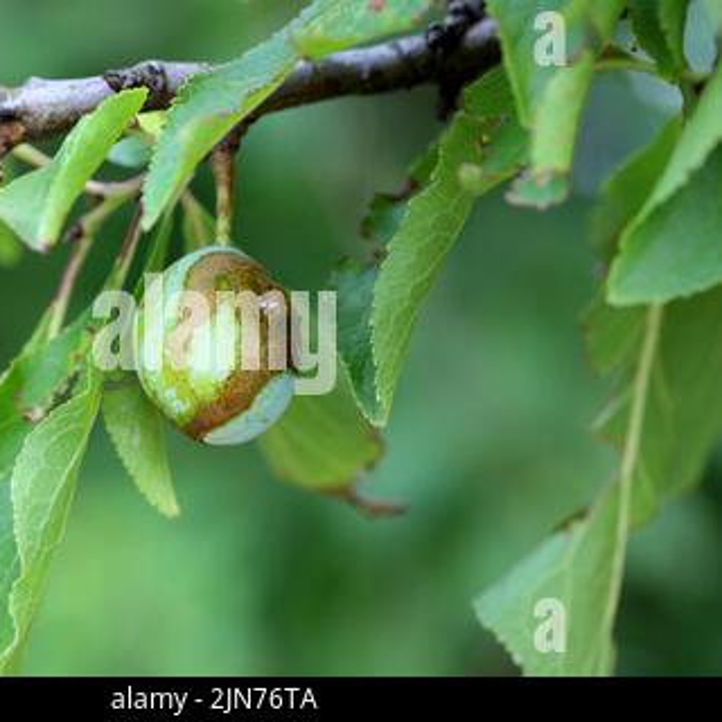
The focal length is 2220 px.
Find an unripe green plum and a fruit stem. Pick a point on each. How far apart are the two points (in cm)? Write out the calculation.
Unripe green plum: at (215, 346), depth ≈ 29.6 cm
Fruit stem: at (224, 192), depth ≈ 31.5 cm
Gap in the image plane ≈ 2.2 cm
Depth gap = 31.5 - 29.6 = 1.9 cm
Distance = sqrt(gap in the image plane^2 + depth gap^2) = sqrt(2.2^2 + 1.9^2) = 2.9 cm
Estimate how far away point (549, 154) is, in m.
0.26
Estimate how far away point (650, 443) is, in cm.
40.0
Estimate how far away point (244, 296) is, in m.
0.30
